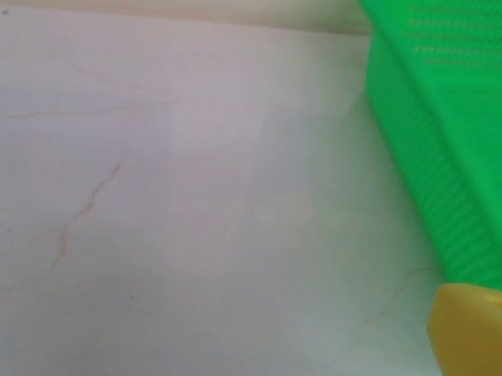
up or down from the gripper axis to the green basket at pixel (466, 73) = down
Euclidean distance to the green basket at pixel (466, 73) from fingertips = 44.2 centimetres
